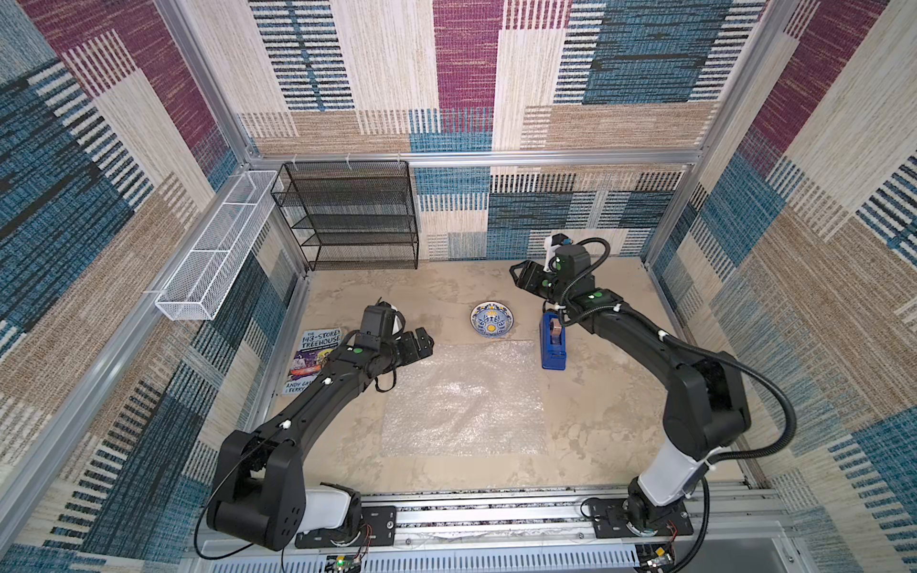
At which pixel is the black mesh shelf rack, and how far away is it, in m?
(348, 215), 1.134 m
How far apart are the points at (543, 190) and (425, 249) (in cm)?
42.6
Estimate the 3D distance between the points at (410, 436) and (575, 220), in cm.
81.4
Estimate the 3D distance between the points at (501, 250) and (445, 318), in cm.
32.9
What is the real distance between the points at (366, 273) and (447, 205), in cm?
35.7
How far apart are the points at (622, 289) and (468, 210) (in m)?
0.549
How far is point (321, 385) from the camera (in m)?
0.541
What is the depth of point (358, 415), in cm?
90.3
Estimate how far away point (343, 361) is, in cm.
60.3
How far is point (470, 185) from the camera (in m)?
1.052
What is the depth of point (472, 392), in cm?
93.0
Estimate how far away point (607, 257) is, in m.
0.702
